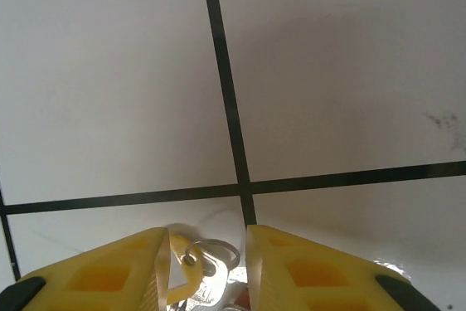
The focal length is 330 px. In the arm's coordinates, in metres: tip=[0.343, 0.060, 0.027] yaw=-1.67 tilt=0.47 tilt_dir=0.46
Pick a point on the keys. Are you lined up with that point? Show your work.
Keys: at (216, 272)
Spot straight below the gripper: (219, 222)
Offset right in the picture ≈ -0.002 m
Offset up in the picture ≈ -0.018 m
Picture right, in the arm's axes = (cos(yaw), sin(yaw)) = (cos(-1.67), sin(-1.67)) = (-0.099, -0.995)
Picture up, in the arm's axes = (-sin(yaw), cos(yaw)) = (0.995, -0.099)
Move = offset right × picture right + offset up × picture up = -0.002 × (-0.099, -0.995) + (-0.018) × (0.995, -0.099) = (-0.018, 0.004) m
Target = tip + move = (0.343, 0.060) + (-0.018, 0.004) = (0.325, 0.064) m
Length of the move = √((-0.018)² + 0.004²) = 0.018 m
Lined up (within 0.02 m)? 0.018 < 0.02, so yes
